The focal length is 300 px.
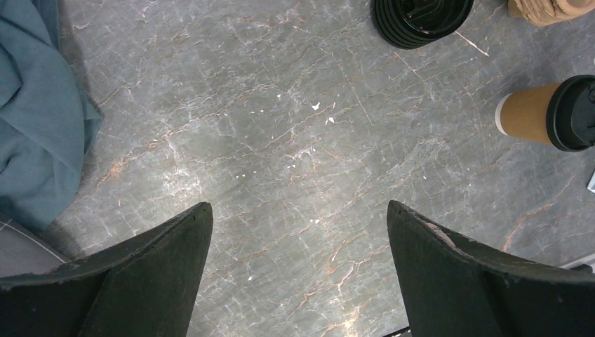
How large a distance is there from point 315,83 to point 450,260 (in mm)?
303

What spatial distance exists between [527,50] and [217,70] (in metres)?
0.427

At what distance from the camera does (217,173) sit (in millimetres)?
348

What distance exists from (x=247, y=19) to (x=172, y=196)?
21.2 centimetres

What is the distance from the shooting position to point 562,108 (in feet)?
1.108

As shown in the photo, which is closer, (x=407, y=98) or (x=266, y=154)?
(x=266, y=154)

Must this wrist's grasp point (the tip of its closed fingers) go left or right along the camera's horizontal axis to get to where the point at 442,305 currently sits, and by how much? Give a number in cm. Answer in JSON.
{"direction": "right", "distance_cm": 4.4}

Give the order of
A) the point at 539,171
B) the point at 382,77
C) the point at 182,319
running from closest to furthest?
the point at 182,319, the point at 382,77, the point at 539,171

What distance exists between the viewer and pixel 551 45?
43.5 centimetres

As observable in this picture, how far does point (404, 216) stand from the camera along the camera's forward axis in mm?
124

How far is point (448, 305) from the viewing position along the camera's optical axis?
8.7 centimetres

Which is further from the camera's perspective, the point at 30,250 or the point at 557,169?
the point at 557,169

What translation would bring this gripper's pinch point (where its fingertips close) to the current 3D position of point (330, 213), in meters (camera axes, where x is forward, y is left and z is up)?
(0.244, -0.039, -0.039)

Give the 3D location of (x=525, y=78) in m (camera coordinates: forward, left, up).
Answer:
(0.434, -0.323, 0.132)

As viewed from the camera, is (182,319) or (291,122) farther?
(291,122)

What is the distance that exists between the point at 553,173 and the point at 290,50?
458 mm

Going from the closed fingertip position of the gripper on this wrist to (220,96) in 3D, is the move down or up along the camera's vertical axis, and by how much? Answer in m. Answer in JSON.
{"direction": "up", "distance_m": 0.099}

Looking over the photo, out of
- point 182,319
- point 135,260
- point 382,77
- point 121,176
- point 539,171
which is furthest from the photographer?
point 539,171

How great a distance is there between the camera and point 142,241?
0.095 metres

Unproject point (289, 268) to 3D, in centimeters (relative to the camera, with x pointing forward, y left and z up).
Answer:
(39.2, 1.7, -12.8)

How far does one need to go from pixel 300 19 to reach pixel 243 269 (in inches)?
12.02

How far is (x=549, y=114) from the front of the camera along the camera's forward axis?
344 mm

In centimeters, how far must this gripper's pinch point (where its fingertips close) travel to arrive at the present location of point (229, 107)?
22.4

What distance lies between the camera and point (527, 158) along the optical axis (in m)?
0.461

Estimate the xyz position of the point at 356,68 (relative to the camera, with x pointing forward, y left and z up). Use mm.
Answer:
(368, -66, 123)

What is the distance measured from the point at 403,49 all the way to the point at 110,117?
346 mm

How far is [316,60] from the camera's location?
354 mm
